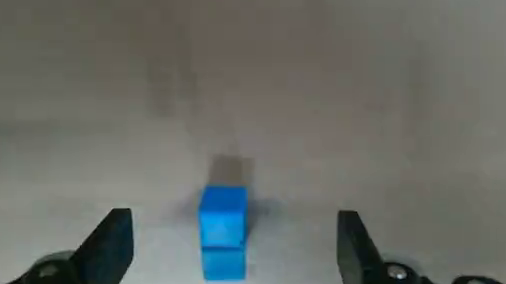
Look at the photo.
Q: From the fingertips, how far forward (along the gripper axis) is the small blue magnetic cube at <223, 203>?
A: Approximately 1.8 cm.
